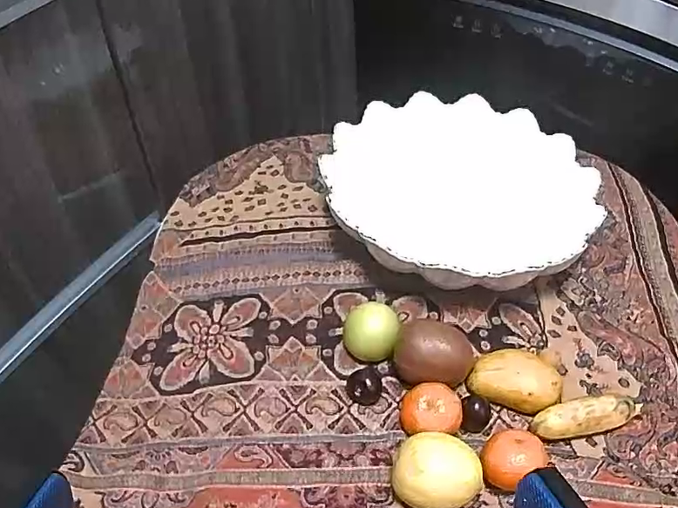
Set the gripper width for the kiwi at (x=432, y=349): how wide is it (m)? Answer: 0.06 meters
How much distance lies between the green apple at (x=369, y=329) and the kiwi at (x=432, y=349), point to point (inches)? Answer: 2 inches
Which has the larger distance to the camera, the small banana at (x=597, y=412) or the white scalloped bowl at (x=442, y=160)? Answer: The white scalloped bowl
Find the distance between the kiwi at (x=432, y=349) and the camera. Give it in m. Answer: 0.39 meters
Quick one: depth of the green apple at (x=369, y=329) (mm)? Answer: 417 millimeters
